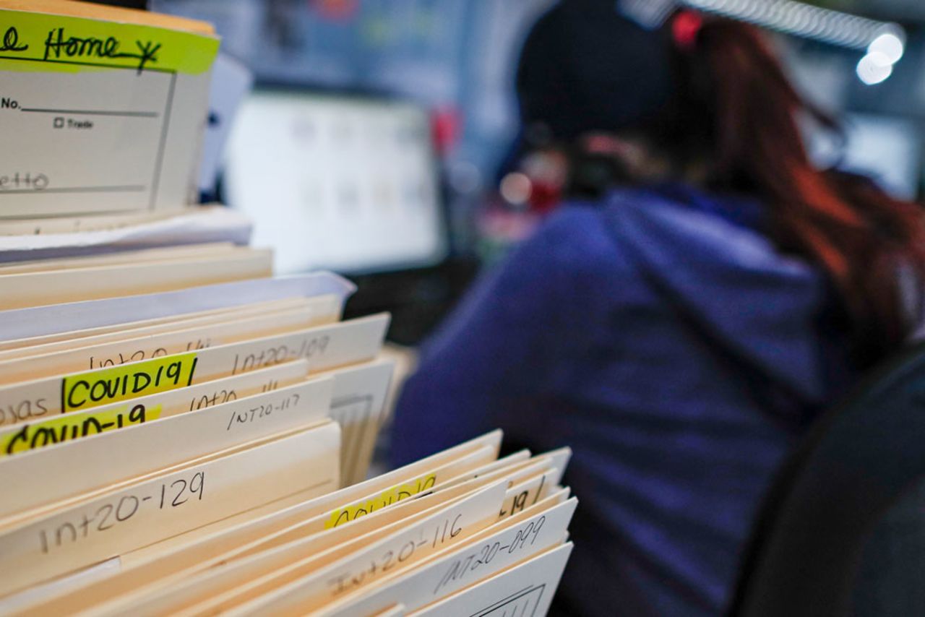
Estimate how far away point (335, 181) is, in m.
2.539
